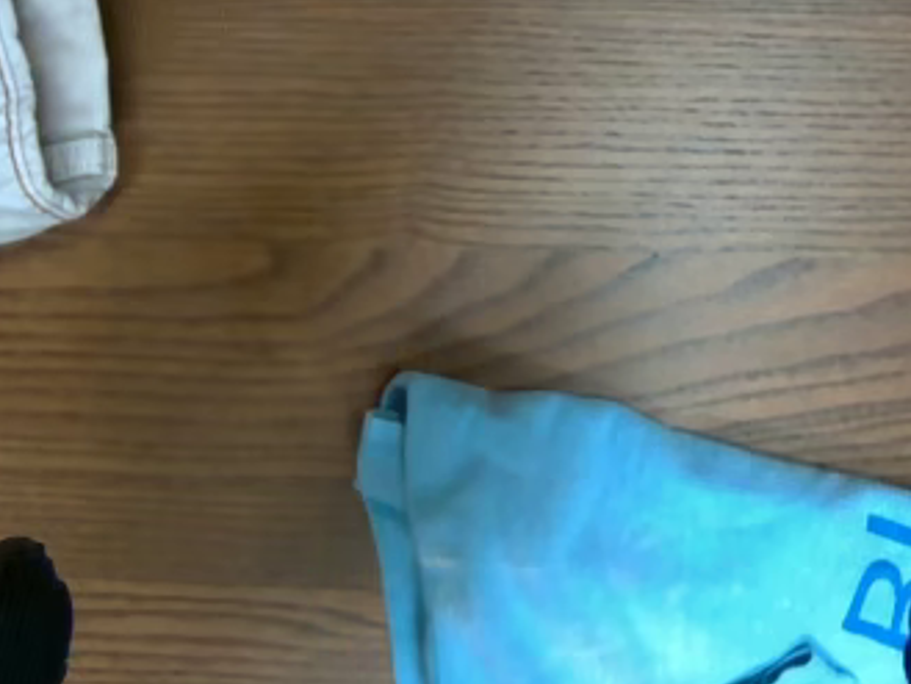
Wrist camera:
Operator: Give the straight-line distance between the cloth at column 624, row 560 and the tool tip.
Robot: 20.8 centimetres.
